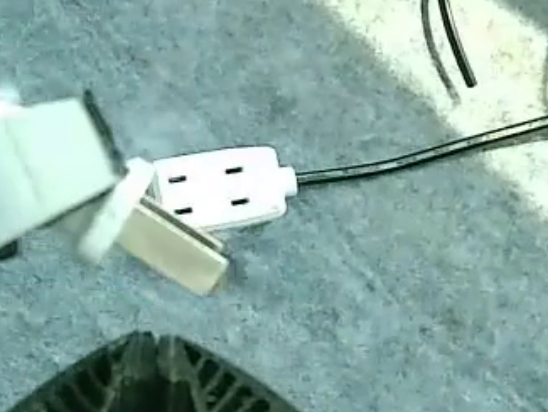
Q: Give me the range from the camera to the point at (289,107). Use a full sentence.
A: In camera coordinates, the point at (289,107) has a depth of 0.311 m.
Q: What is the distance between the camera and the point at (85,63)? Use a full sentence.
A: In camera coordinates, the point at (85,63) has a depth of 0.298 m.
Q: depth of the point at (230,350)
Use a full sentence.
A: The point at (230,350) appears at a camera distance of 0.293 m.
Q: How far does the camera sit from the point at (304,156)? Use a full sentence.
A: The scene depth at the point at (304,156) is 0.310 m.
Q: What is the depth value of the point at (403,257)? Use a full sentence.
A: Seen from the camera, the point at (403,257) lies at a depth of 0.312 m.
